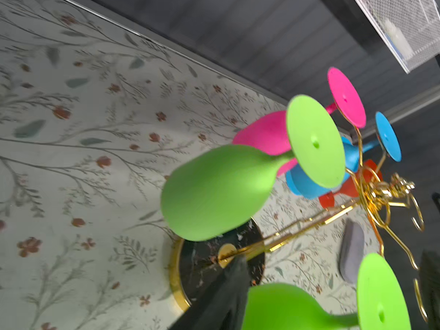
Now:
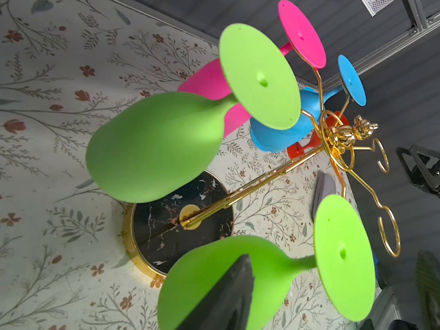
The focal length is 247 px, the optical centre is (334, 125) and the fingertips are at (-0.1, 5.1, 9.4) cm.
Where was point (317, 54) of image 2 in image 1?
[358, 113]
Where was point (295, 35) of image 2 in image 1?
[340, 97]
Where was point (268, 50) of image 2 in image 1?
[322, 116]
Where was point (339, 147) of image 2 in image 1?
[376, 203]
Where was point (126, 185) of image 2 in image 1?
[190, 225]
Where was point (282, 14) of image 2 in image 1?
[330, 80]
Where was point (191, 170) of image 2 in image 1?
[243, 215]
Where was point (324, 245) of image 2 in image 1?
[365, 305]
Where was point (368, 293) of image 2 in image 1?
out of view
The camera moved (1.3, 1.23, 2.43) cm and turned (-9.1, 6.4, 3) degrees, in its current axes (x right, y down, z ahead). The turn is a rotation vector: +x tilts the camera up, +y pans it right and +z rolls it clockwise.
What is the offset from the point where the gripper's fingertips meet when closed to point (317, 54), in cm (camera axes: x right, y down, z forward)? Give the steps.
Match in image 1: (358, 113)
Lens distortion: small, but non-square pixels can throw off triangulation
Depth by eye ≈ 27.7 cm
Right of the camera ≈ -1.9 cm
Down from the camera ≈ -7.4 cm
Offset = (right, down, depth) - fingertips = (-1.9, -7.4, 27.7) - (-0.1, 5.1, 9.4) = (-1.8, -12.5, 18.3) cm
If I closed now, would that point be between the fingertips? no
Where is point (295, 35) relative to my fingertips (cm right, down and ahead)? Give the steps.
Match in image 1: (340, 97)
Lens distortion: small, but non-square pixels can throw off triangulation
Depth by eye ≈ 25.6 cm
Right of the camera ≈ -4.0 cm
Down from the camera ≈ -8.7 cm
Offset = (right, down, depth) - fingertips = (-4.0, -8.7, 25.6) - (-0.1, 5.1, 9.4) = (-3.9, -13.8, 16.2) cm
If I closed now, would that point be between the fingertips? no
